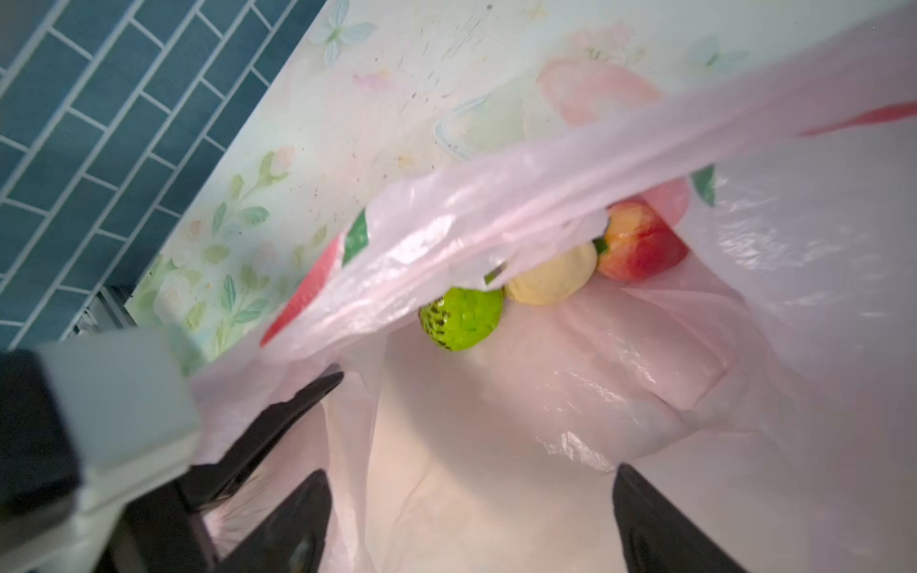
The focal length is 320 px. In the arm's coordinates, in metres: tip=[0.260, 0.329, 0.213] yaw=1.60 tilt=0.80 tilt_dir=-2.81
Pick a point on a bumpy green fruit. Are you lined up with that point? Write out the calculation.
Bumpy green fruit: pixel (461, 318)
Spot straight below the gripper: (531, 427)
Error right in the image ≈ -0.044 m
Error up in the image ≈ 0.079 m
Image right, in the arm's axes = (cos(yaw), sin(yaw)) = (cos(1.60), sin(1.60)) = (-0.029, 1.000)
Image up, in the arm's axes = (-sin(yaw), cos(yaw)) = (-1.000, -0.029)
Move = error right × image right + error up × image up = -0.044 × (-0.029, 1.000) + 0.079 × (-1.000, -0.029) = (-0.078, -0.046) m
Goal = tip + move = (0.260, 0.329) + (-0.078, -0.046) = (0.182, 0.283) m
Length of the move = √((-0.078)² + (-0.046)²) = 0.091 m
Lined up (within 0.02 m)? 0.091 ≥ 0.02, so no
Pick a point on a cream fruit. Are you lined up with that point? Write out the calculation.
Cream fruit: pixel (553, 277)
Spot straight below the gripper: (531, 427)
Error right in the image ≈ 0.029 m
Error up in the image ≈ 0.103 m
Image right, in the arm's axes = (cos(yaw), sin(yaw)) = (cos(1.60), sin(1.60)) = (-0.029, 1.000)
Image up, in the arm's axes = (-sin(yaw), cos(yaw)) = (-1.000, -0.029)
Move = error right × image right + error up × image up = 0.029 × (-0.029, 1.000) + 0.103 × (-1.000, -0.029) = (-0.104, 0.026) m
Goal = tip + move = (0.260, 0.329) + (-0.104, 0.026) = (0.156, 0.355) m
Length of the move = √((-0.104)² + 0.026²) = 0.107 m
Lined up (within 0.02 m)? 0.107 ≥ 0.02, so no
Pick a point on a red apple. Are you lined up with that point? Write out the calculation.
Red apple: pixel (645, 242)
Spot straight below the gripper: (531, 427)
Error right in the image ≈ 0.095 m
Error up in the image ≈ 0.121 m
Image right, in the arm's axes = (cos(yaw), sin(yaw)) = (cos(1.60), sin(1.60)) = (-0.029, 1.000)
Image up, in the arm's axes = (-sin(yaw), cos(yaw)) = (-1.000, -0.029)
Move = error right × image right + error up × image up = 0.095 × (-0.029, 1.000) + 0.121 × (-1.000, -0.029) = (-0.124, 0.091) m
Goal = tip + move = (0.260, 0.329) + (-0.124, 0.091) = (0.136, 0.420) m
Length of the move = √((-0.124)² + 0.091²) = 0.154 m
Lined up (within 0.02 m)? 0.154 ≥ 0.02, so no
